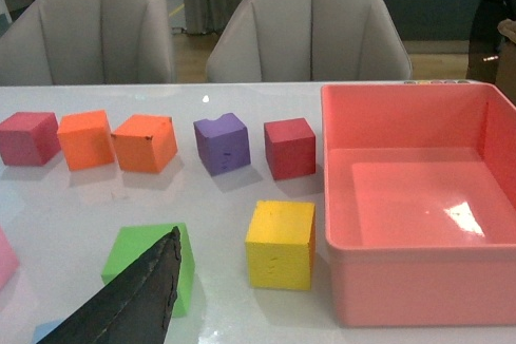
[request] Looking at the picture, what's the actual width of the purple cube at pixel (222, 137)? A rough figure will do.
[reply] 71 mm
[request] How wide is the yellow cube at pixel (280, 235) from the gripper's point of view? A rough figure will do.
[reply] 65 mm
